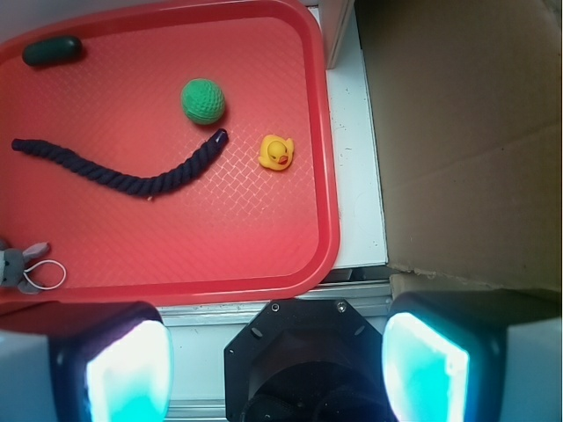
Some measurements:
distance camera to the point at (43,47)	28 cm
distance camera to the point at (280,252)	29 cm
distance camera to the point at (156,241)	29 cm
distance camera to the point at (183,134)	29 cm
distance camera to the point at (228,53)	30 cm
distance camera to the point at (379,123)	27 cm
